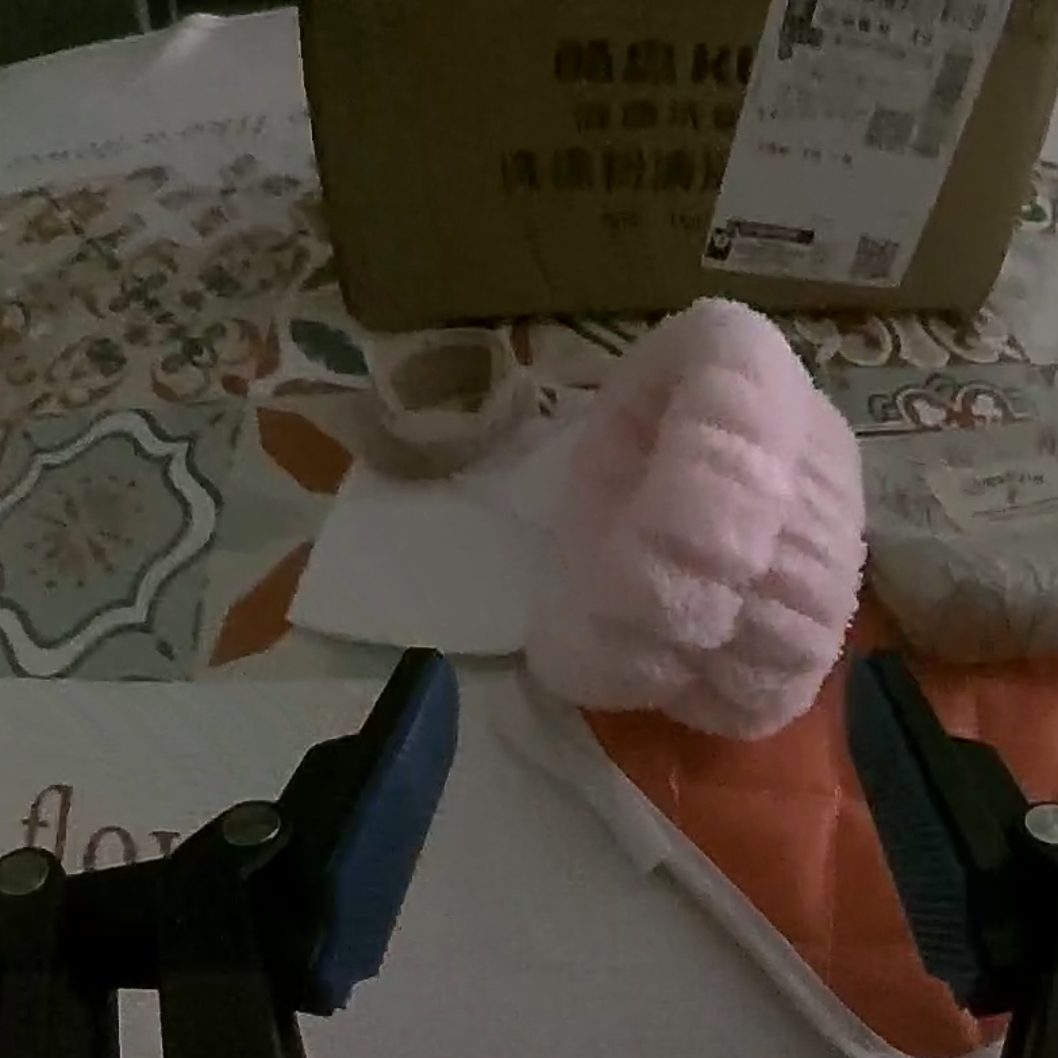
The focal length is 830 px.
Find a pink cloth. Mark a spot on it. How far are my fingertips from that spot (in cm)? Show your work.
Where the fingertips would meet: pixel (650, 672), depth ≈ 13.1 cm
Pink cloth: pixel (701, 574), depth ≈ 14.0 cm
Ahead = object depth - fingertip depth = 14.0 - 13.1 = 0.9 cm
Right of the fingertips ≈ 0.9 cm
Down from the fingertips ≈ -1.5 cm
Total distance = √(ahead² + right² + down²) = √(0.9² + 0.9² + (-1.5)²) = 2.0 cm
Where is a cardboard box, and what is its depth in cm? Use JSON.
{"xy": [537, 26], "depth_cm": 19.9}
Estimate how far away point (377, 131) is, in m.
0.21
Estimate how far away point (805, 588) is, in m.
0.15
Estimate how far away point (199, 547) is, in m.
0.20
